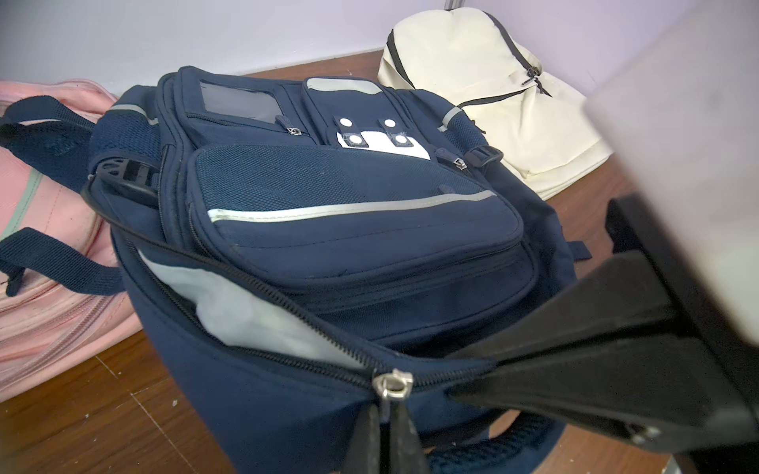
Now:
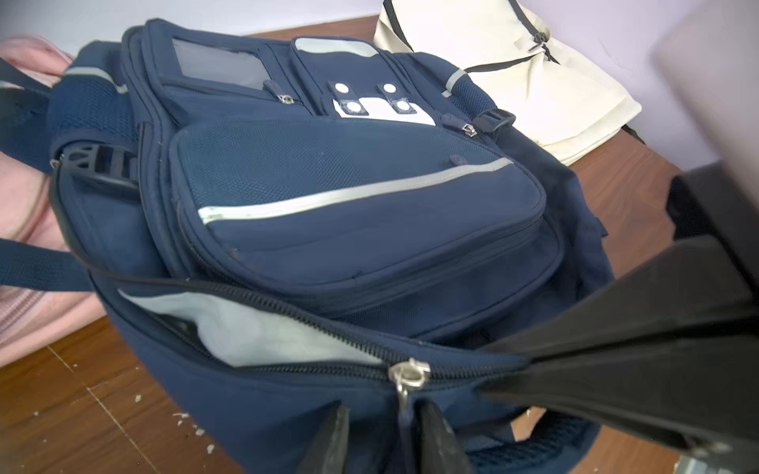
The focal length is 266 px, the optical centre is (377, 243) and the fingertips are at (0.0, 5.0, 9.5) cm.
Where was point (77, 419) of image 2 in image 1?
[122, 421]
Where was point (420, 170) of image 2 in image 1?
[410, 195]
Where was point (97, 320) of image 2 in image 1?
[138, 332]
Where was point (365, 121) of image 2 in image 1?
[364, 152]
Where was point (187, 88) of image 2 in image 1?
[208, 120]
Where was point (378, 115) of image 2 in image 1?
[377, 147]
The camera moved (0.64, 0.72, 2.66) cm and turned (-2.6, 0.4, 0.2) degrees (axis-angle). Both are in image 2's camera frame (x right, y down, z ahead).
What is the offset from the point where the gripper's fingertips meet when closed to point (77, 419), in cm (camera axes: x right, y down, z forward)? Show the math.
Match in image 1: (122, 421)
Lens distortion: small
Corrected for the turn = (122, 421) rotated by (2.6, -0.4, -0.2) degrees = (126, 406)
Disparity in x = 126 − 77 = 49 px
Pixels from centre = 126 − 377 = -251 px
Depth = (focal length × move right − pixels from centre × move ahead) / disparity = (266 × 0.64 − (-251) × 2.66) / 49 = (170.24 − (-667.66)) / 49 = 837.9 / 49 = 17.1 cm
Right of the camera ≈ -19.5 cm
Down from the camera ≈ 10.6 cm
Offset = (right, down, depth) − fingertips = (-19.5, 10.6, 17.1) − (0.0, 5.0, 9.5) = (-19.5, 5.6, 7.6) cm
If I closed now, would that point be between the fingertips? no
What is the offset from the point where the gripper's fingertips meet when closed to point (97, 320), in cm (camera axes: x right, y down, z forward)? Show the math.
Match in image 1: (138, 332)
Lens distortion: small
Corrected for the turn = (138, 332) rotated by (2.6, -0.4, -0.2) degrees = (138, 320)
Disparity in x = 138 − 97 = 41 px
Pixels from centre = 138 − 377 = -239 px
Depth = (focal length × move right − pixels from centre × move ahead) / disparity = (266 × 0.64 − (-239) × 2.66) / 41 = (170.24 − (-635.74)) / 41 = 805.98 / 41 = 19.7 cm
Right of the camera ≈ -20.9 cm
Down from the camera ≈ 5.3 cm
Offset = (right, down, depth) − fingertips = (-20.9, 5.3, 19.7) − (0.0, 5.0, 9.5) = (-20.9, 0.3, 10.2) cm
If I closed now, would that point be between the fingertips? no
